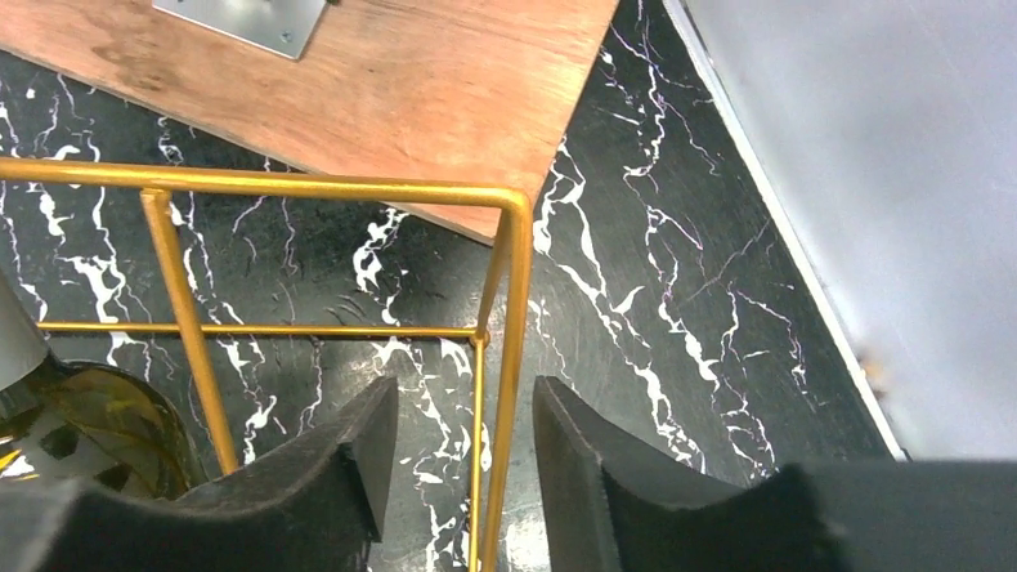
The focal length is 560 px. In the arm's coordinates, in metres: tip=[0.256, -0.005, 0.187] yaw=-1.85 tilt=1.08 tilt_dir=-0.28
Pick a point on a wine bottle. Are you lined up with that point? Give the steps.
Wine bottle: pixel (32, 418)
Spot straight below the gripper: (457, 409)
Error right in the picture ≈ -0.101 m
Error up in the picture ≈ -0.010 m
Picture right, in the arm's axes = (cos(yaw), sin(yaw)) = (cos(-1.85), sin(-1.85)) = (-0.276, -0.961)
Picture up, in the arm's axes = (-sin(yaw), cos(yaw)) = (0.961, -0.276)
Move = error right × picture right + error up × picture up = -0.101 × (-0.276, -0.961) + (-0.010) × (0.961, -0.276) = (0.018, 0.100) m
Goal = tip + move = (0.256, -0.005) + (0.018, 0.100) = (0.274, 0.095) m
Distance to move = √(0.018² + 0.100²) = 0.102 m
Lined up (within 0.02 m)? 0.102 ≥ 0.02, so no
